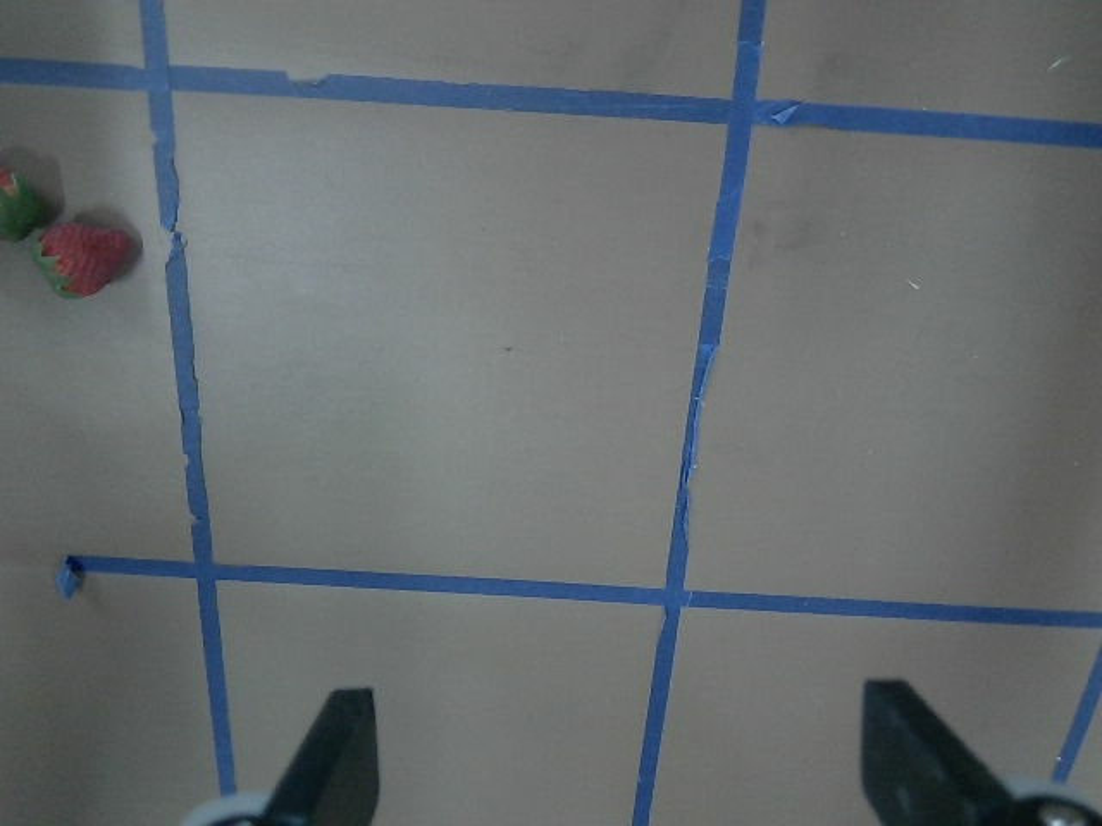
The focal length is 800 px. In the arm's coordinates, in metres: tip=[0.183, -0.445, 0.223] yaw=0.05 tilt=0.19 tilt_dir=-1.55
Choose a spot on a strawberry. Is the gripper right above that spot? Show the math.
Strawberry: pixel (81, 257)
Spot straight below the gripper: (585, 398)
Offset right in the image ≈ -0.214 m
Offset up in the image ≈ 0.074 m
Image right, in the arm's axes = (cos(yaw), sin(yaw)) = (cos(0.05), sin(0.05)) = (0.999, 0.050)
Image up, in the arm's axes = (-sin(yaw), cos(yaw)) = (-0.050, 0.999)
Move = offset right × image right + offset up × image up = -0.214 × (0.999, 0.050) + 0.074 × (-0.050, 0.999) = (-0.217, 0.063) m
Goal = tip + move = (0.183, -0.445) + (-0.217, 0.063) = (-0.034, -0.382) m
Distance to move = √((-0.217)² + 0.063²) = 0.226 m
Lined up (within 0.02 m)? 0.226 ≥ 0.02, so no
